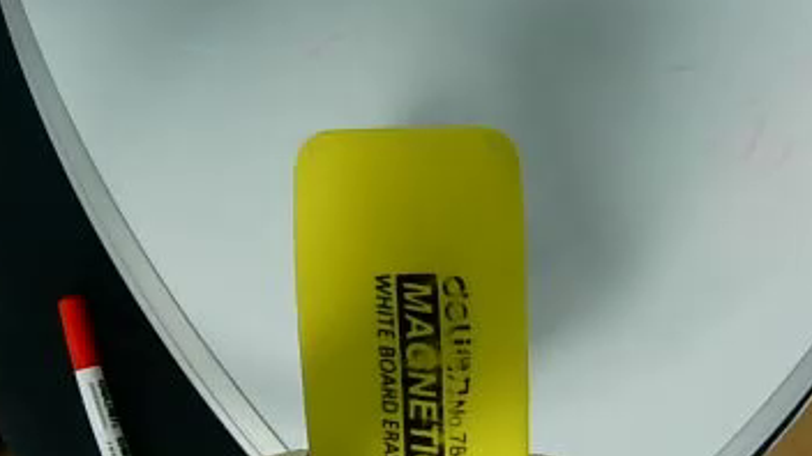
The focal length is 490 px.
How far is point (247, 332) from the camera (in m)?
0.197
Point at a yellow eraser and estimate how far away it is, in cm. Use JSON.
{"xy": [411, 226], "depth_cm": 9.4}
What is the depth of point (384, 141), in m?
0.096
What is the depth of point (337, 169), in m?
0.095
